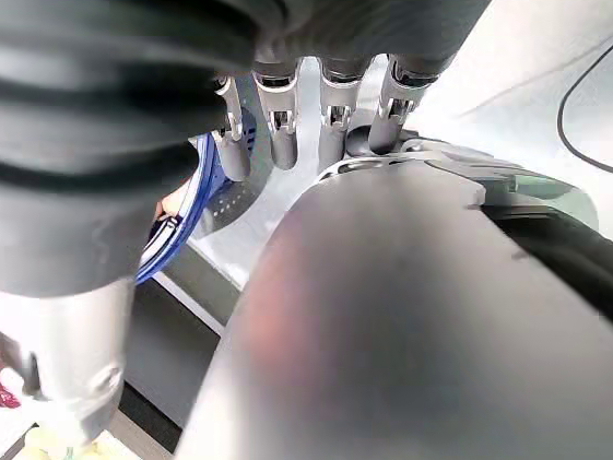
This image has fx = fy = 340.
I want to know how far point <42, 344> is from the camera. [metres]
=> 0.09
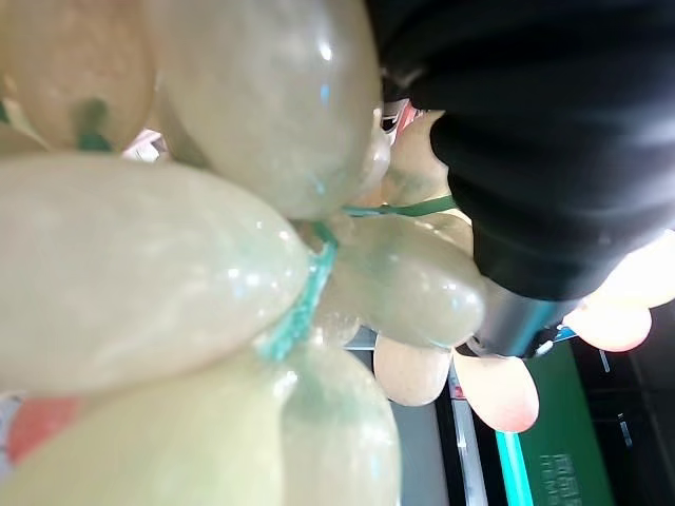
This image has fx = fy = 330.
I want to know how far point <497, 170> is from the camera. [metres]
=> 0.05
